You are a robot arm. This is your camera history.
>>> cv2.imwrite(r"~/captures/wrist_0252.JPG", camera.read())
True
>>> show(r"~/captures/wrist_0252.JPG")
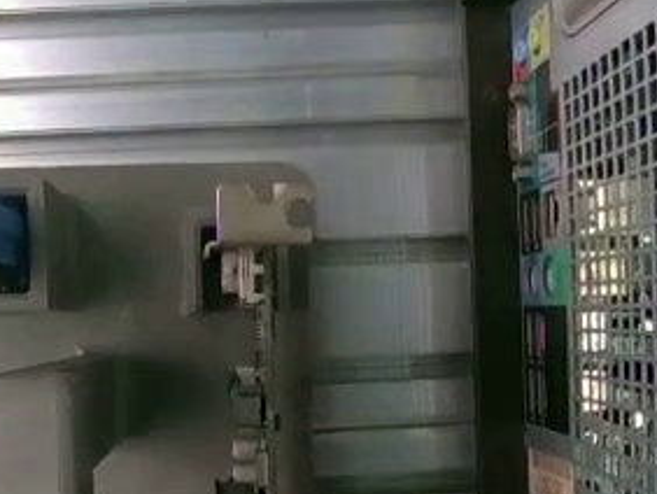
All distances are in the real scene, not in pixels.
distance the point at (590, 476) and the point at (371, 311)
9.6 centimeters
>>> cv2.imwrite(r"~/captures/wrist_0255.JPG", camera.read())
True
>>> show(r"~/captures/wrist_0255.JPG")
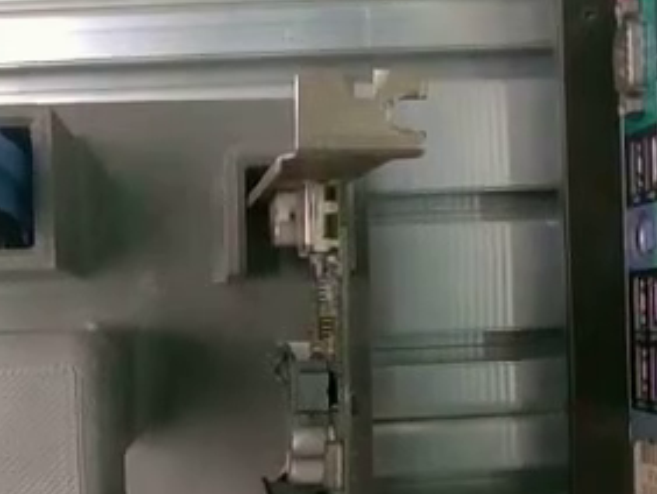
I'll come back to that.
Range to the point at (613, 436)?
24.9 centimeters
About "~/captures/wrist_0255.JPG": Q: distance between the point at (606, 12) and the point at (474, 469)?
12.8 centimeters
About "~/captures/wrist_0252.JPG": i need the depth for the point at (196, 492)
29.7 centimeters
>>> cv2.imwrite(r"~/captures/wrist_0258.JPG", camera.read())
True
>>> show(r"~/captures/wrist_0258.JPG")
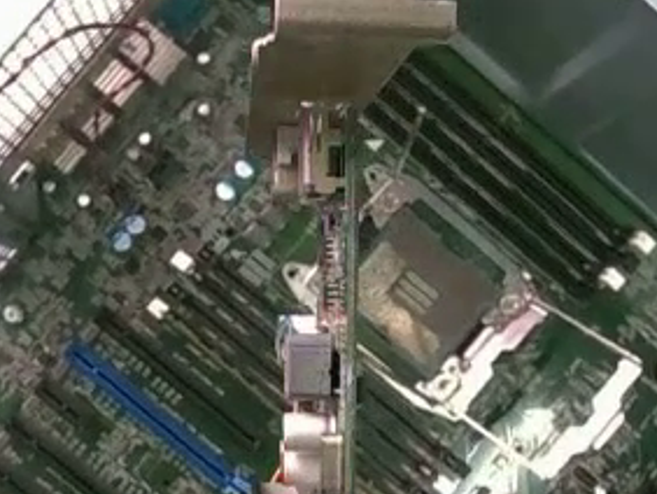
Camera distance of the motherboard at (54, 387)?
38.9 centimeters
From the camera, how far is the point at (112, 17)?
35.8 centimeters
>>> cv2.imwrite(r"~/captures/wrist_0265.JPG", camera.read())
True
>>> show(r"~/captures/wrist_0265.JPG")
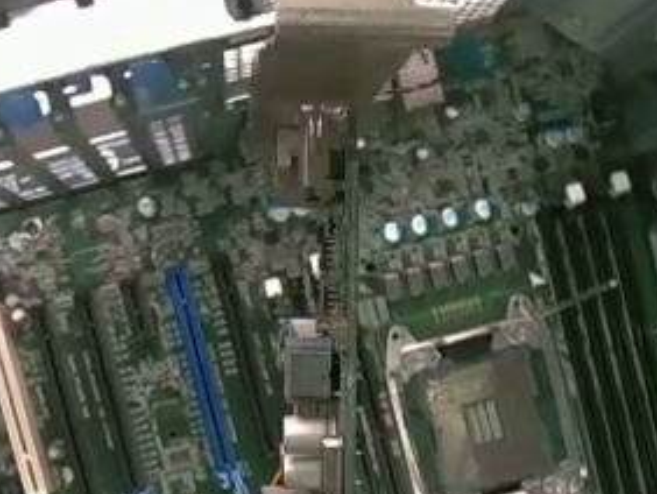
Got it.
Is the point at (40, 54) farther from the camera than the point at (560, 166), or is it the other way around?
the point at (560, 166)
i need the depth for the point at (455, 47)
40.8 centimeters
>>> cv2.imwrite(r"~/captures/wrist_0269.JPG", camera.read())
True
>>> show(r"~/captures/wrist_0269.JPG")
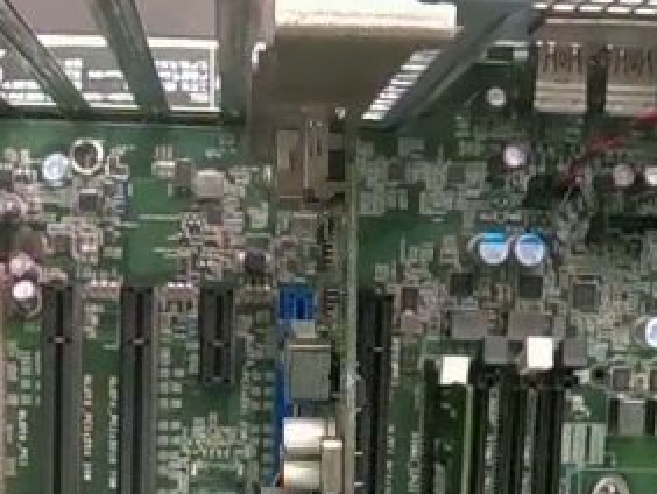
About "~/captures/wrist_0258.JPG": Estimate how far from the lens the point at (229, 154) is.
40.7 centimeters
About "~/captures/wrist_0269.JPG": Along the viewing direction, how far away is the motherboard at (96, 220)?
24.0 centimeters
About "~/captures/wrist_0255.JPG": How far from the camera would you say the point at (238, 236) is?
21.6 centimeters
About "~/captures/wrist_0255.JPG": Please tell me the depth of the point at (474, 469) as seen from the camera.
26.2 centimeters
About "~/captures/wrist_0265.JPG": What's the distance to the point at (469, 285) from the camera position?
41.3 centimeters
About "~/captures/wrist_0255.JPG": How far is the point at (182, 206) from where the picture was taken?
25.3 centimeters
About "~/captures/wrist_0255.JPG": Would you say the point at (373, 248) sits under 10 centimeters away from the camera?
nope
